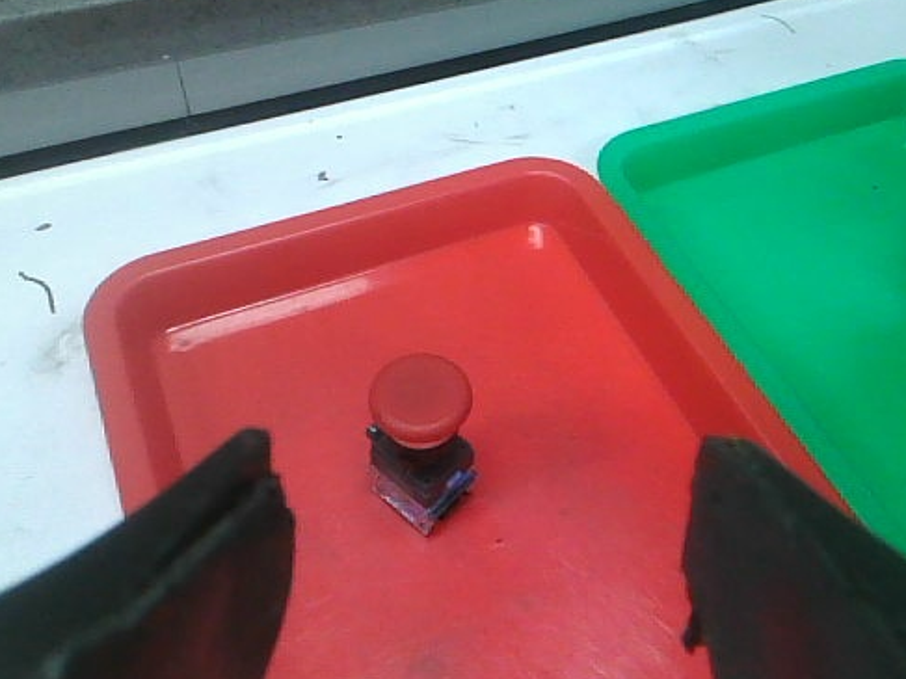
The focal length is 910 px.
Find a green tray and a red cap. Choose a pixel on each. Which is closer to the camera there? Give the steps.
Green tray: at (786, 203), depth ≈ 52.7 cm
Red cap: at (421, 399), depth ≈ 33.3 cm
Comparison: 33.3 < 52.7
Closer to the camera: red cap
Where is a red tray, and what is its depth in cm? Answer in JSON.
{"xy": [518, 631], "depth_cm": 35.5}
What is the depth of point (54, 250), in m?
0.47
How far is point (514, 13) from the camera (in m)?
0.58
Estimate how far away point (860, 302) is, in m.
0.48
